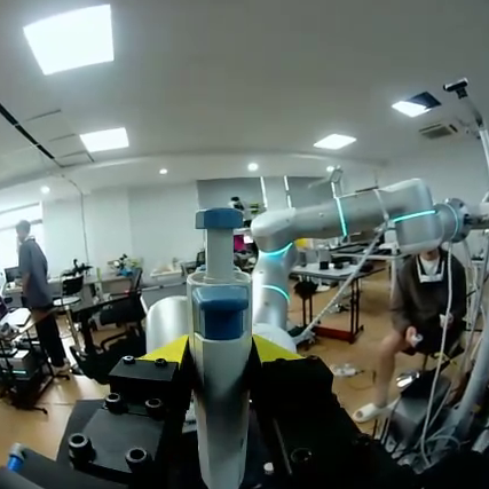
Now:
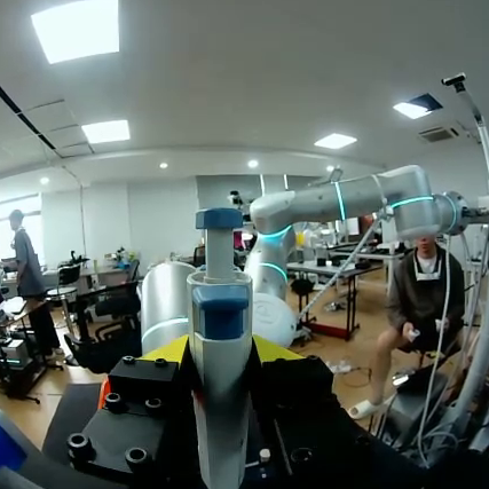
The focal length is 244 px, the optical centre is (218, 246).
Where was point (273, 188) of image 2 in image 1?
[273, 190]
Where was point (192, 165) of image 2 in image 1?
[192, 170]
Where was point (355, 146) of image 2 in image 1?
[355, 145]
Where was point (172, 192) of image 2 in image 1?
[173, 198]
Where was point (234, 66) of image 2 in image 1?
[230, 72]
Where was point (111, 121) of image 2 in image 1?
[109, 130]
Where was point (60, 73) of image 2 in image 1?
[55, 84]
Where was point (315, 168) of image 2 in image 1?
[316, 169]
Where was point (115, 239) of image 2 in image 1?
[117, 246]
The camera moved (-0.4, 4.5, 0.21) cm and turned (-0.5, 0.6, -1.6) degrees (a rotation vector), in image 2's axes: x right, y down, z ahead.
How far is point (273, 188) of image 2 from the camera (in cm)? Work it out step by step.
Same point in image 1: (273, 190)
Lens distortion: small
Corrected for the turn = (273, 190) rotated by (0.5, -0.6, 1.6) degrees = (272, 189)
Parallax in x = 272 - 273 = -1 px, too small to triangulate
Depth by eye ≈ 590.1 cm
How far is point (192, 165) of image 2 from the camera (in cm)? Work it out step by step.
Same point in image 1: (192, 170)
Lens distortion: small
Corrected for the turn = (192, 170) rotated by (0.5, -0.6, 1.6) degrees = (192, 167)
Parallax in y = 167 - 165 = 2 px, too small to triangulate
Depth by eye ≈ 458.1 cm
